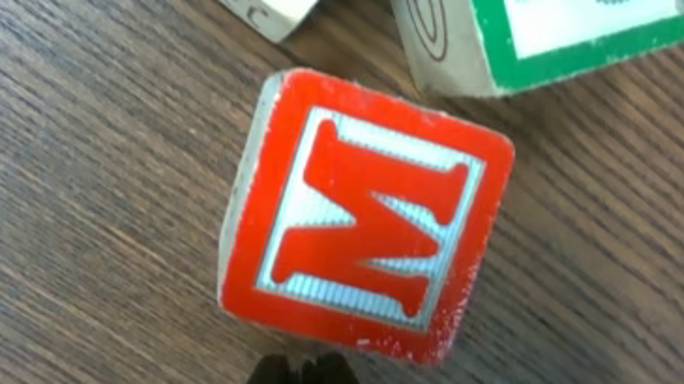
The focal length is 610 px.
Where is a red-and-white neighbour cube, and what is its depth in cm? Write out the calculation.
Position in the image: (370, 184)
Edge pixels: (319, 340), (396, 100)
Span in the image = √((396 - 319)² + (340 - 100)²) = 252 px
True span ≈ 3.0 cm
Distance from the camera = focal length × true span / span in the image = 610 × 3.0 / 252 = 7.3 cm
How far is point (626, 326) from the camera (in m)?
0.112
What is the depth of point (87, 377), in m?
0.102
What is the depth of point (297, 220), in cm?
7.1
